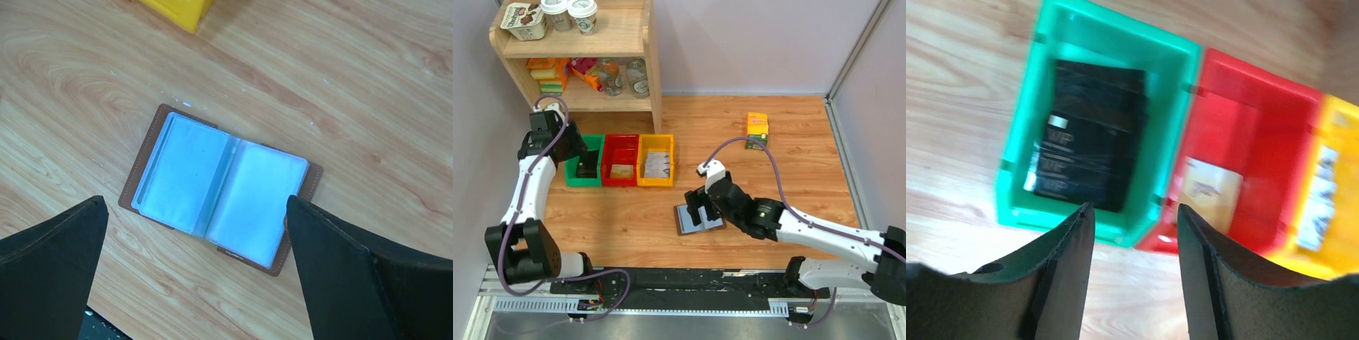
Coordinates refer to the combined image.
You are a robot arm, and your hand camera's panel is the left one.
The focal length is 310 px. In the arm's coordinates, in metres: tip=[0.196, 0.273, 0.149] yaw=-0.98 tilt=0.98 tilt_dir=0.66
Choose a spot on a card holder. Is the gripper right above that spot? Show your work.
Card holder: pixel (218, 186)
Going straight down, the gripper lands at: (205, 201)
Gap right in the image ≈ 0.011 m
Gap up in the image ≈ 0.013 m
Image right, in the arm's axes = (cos(yaw), sin(yaw)) = (cos(-0.98), sin(-0.98)) = (0.557, -0.830)
Image up, in the arm's axes = (-sin(yaw), cos(yaw)) = (0.830, 0.557)
Move = gap right × image right + gap up × image up = 0.011 × (0.557, -0.830) + 0.013 × (0.830, 0.557) = (0.017, -0.002) m
Goal = tip + move = (0.196, 0.273) + (0.017, -0.002) = (0.213, 0.271) m
Distance to move = √(0.017² + (-0.002)²) = 0.017 m
Lined up (within 0.02 m)? 0.017 < 0.02, so yes
